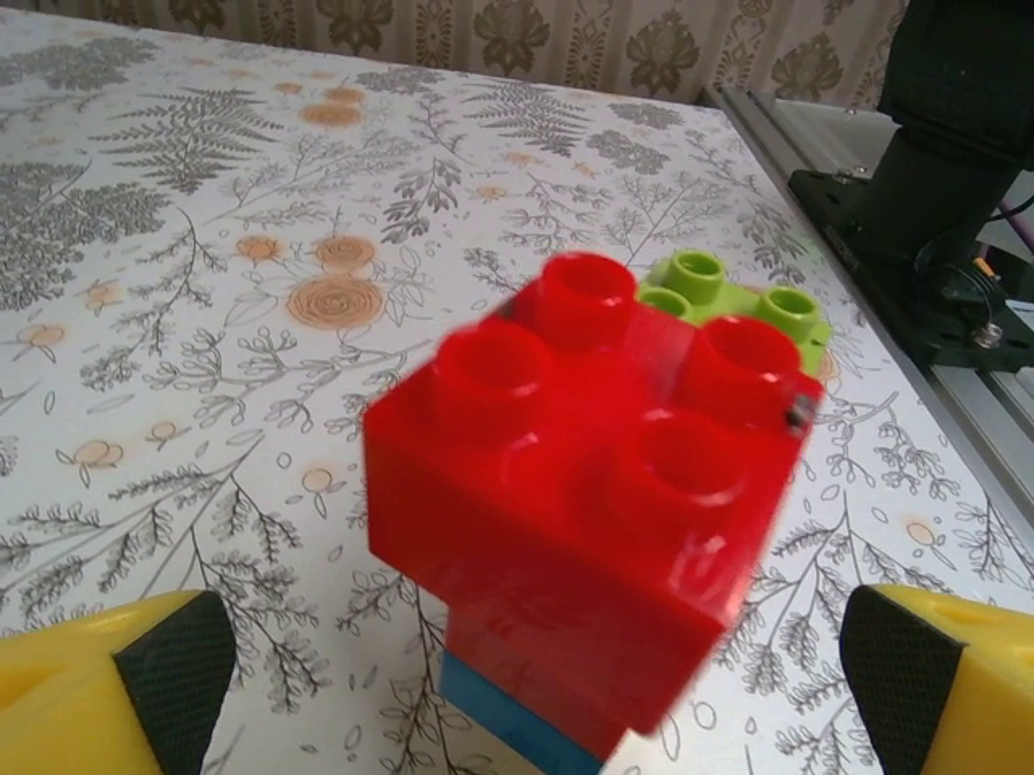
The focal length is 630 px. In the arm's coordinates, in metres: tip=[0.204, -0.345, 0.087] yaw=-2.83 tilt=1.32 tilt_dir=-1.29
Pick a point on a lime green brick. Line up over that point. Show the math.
Lime green brick: pixel (687, 286)
Going straight down, the gripper lands at: (534, 618)
Error right in the image ≈ 0.022 m
Error up in the image ≈ 0.040 m
Image right, in the arm's axes = (cos(yaw), sin(yaw)) = (cos(-2.83), sin(-2.83)) = (-0.952, -0.307)
Image up, in the arm's axes = (-sin(yaw), cos(yaw)) = (0.307, -0.952)
Move = error right × image right + error up × image up = 0.022 × (-0.952, -0.307) + 0.040 × (0.307, -0.952) = (-0.009, -0.045) m
Target = tip + move = (0.204, -0.345) + (-0.009, -0.045) = (0.195, -0.390) m
Length of the move = √((-0.009)² + (-0.045)²) = 0.046 m
Lined up to begin with (within 0.02 m)? 0.046 ≥ 0.02, so no
